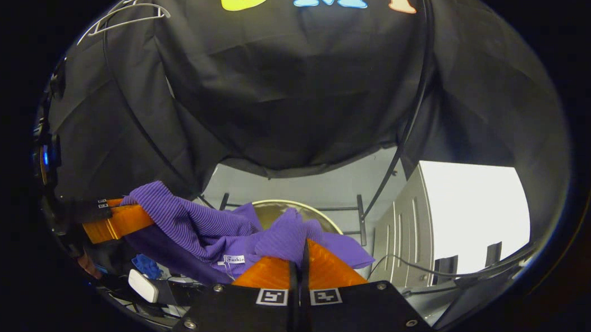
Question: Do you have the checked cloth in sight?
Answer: No

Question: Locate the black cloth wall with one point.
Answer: (298,94)

